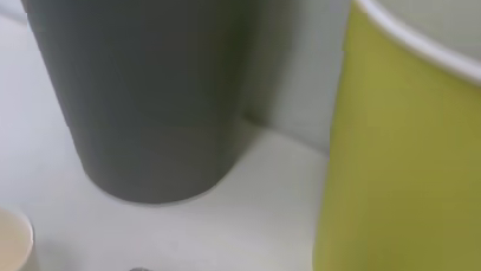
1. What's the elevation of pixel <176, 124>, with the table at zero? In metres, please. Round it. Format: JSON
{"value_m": 0.09}
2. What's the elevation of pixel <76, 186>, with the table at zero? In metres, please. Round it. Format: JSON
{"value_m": 0.00}
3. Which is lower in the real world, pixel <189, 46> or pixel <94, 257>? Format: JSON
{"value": "pixel <94, 257>"}
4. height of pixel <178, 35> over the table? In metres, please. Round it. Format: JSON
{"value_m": 0.17}
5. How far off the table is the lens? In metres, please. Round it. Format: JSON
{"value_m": 0.32}
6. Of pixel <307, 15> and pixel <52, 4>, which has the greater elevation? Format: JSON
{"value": "pixel <52, 4>"}
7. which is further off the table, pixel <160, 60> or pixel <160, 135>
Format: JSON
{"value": "pixel <160, 60>"}
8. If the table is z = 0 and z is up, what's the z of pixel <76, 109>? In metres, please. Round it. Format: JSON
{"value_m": 0.10}
